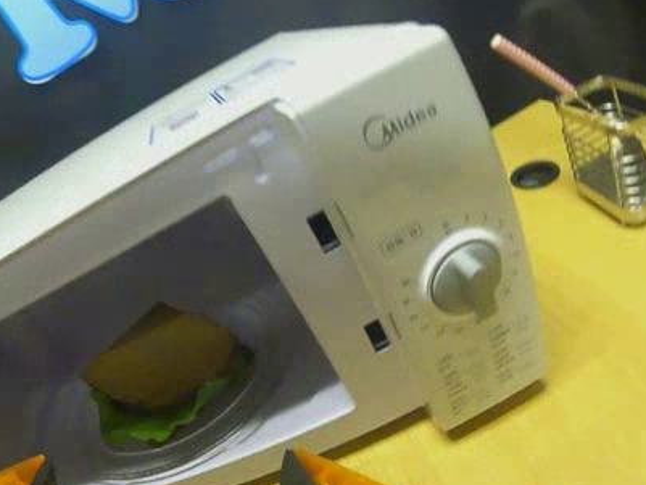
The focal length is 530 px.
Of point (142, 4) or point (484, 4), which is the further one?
point (484, 4)

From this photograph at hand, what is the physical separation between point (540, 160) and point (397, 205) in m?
0.482

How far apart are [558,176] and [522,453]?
0.395 m

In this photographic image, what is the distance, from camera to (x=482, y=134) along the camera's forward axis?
214 mm

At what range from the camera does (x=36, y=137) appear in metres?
0.565

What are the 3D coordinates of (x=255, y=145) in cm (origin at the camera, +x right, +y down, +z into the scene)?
(-2.6, -4.5, 20.8)

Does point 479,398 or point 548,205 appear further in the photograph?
point 548,205

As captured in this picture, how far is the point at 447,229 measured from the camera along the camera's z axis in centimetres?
22.8

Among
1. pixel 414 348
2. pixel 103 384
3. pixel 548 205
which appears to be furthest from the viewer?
pixel 548 205

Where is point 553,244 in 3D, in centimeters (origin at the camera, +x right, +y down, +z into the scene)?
(22.2, 0.0, 46.9)

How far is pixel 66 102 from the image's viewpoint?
563mm

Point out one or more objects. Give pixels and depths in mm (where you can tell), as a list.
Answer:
- food (161, 374): 359 mm
- open microwave (250, 253)

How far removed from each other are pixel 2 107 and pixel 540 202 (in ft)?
2.094

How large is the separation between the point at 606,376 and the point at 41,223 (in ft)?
1.148

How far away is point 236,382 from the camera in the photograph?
37.4 centimetres

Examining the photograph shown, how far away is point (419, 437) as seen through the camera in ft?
1.073

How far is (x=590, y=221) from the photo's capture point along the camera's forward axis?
18.50 inches

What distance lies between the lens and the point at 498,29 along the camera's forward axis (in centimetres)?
66.6
